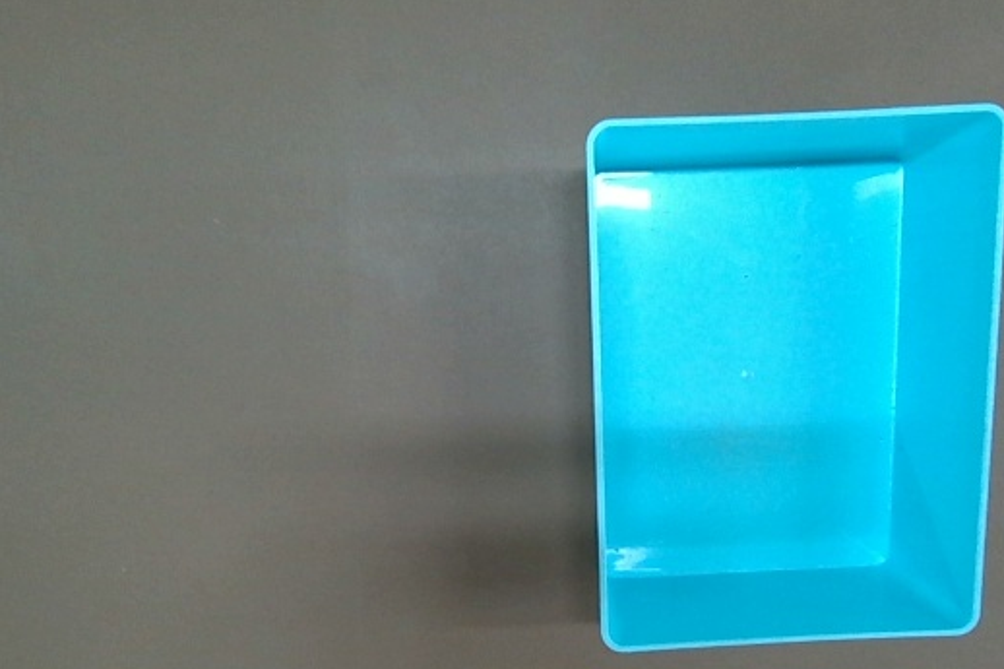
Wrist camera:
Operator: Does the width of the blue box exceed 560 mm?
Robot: No.
